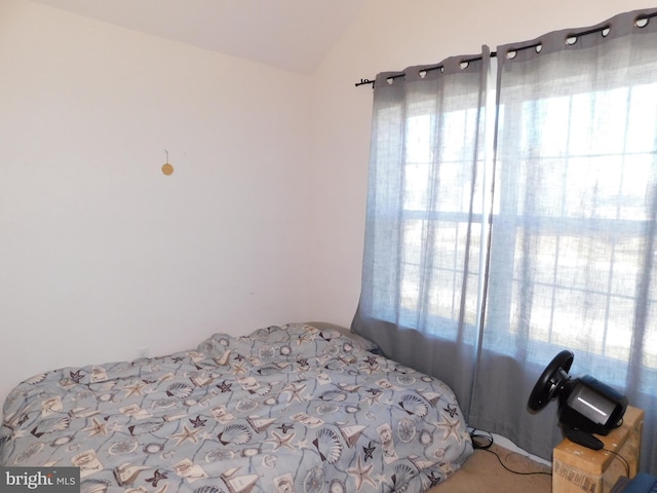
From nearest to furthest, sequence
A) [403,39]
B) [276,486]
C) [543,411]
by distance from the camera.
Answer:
[276,486] → [543,411] → [403,39]

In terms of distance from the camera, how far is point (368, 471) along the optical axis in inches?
71.1

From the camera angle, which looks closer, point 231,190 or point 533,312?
point 533,312

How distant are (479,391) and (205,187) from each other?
2023 mm

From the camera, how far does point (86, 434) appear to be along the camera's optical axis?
173cm

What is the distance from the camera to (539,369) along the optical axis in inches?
79.7

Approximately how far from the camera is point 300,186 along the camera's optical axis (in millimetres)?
3254

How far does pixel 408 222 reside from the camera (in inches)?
99.6

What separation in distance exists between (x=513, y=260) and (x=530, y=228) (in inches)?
6.8

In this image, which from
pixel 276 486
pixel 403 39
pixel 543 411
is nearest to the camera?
pixel 276 486

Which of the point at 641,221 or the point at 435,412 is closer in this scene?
the point at 641,221

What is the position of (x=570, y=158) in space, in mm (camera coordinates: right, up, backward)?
(1068, 388, -1888)

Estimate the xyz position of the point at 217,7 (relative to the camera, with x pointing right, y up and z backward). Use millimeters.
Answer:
(-635, 1361, -2436)

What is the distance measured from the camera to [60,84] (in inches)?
85.7

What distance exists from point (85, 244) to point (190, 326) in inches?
31.7

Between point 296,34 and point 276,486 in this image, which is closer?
point 276,486

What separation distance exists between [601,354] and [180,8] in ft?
8.94

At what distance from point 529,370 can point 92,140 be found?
253 cm

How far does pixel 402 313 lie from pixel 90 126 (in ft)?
6.71

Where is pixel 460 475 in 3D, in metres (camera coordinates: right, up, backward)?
(0.64, -1.11, -2.08)

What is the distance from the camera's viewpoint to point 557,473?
1343 mm

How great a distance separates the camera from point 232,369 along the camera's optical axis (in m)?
2.43

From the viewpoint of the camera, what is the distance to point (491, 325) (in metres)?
2.18
